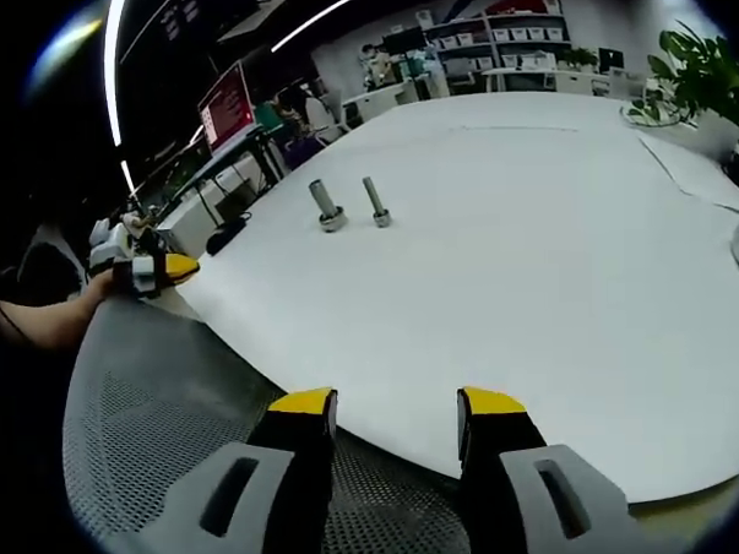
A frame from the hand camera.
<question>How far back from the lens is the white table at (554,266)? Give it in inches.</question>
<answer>6.6 inches</answer>
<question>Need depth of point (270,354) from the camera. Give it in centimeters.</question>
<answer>21.9 centimeters</answer>
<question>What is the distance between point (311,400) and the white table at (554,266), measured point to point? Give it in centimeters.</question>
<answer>19.3 centimeters</answer>
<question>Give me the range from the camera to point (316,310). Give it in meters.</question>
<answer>0.236 meters</answer>
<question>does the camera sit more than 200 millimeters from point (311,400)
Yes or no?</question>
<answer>No</answer>
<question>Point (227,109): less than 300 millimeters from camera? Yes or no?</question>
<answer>No</answer>
